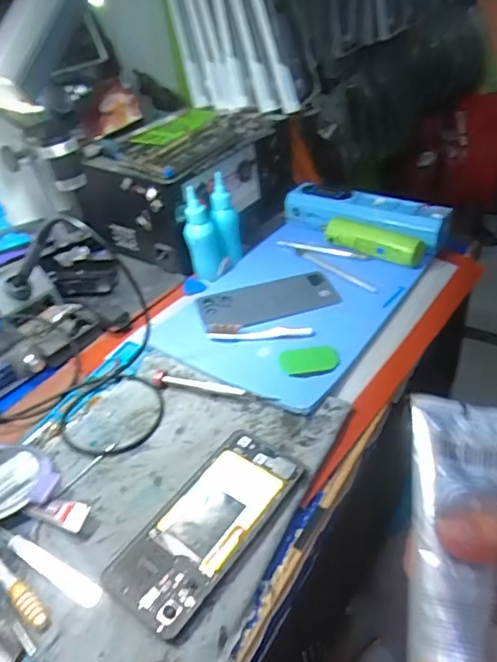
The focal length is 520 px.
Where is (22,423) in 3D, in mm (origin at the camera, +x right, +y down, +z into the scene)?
(-215, 88, 498)

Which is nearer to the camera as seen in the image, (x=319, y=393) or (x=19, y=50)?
(x=19, y=50)

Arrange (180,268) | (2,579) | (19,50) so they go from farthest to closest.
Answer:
1. (180,268)
2. (2,579)
3. (19,50)

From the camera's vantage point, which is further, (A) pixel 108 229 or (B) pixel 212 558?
(A) pixel 108 229

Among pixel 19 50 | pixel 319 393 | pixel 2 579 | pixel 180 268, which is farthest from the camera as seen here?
pixel 180 268

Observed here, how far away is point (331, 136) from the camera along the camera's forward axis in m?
1.025

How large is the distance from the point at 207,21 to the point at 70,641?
0.687 metres

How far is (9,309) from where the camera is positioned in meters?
0.589

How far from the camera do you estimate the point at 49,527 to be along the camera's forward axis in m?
0.399

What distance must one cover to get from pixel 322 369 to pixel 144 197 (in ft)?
0.950

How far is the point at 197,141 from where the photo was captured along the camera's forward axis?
2.070 feet

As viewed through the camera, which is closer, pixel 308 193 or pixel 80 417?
pixel 80 417

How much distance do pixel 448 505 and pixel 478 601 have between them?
4.6 cm

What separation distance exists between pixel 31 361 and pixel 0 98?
0.276 metres

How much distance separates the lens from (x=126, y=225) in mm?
682

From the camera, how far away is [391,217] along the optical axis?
25.41 inches

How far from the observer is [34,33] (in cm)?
33.3

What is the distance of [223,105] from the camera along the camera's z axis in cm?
74.1

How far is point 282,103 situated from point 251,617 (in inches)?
24.28

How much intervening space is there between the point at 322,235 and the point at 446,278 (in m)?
0.161

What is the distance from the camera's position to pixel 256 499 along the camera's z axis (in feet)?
1.298

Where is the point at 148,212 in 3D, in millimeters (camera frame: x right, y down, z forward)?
(-119, -141, 623)

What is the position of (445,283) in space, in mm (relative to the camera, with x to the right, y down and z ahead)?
(229, -55, 608)
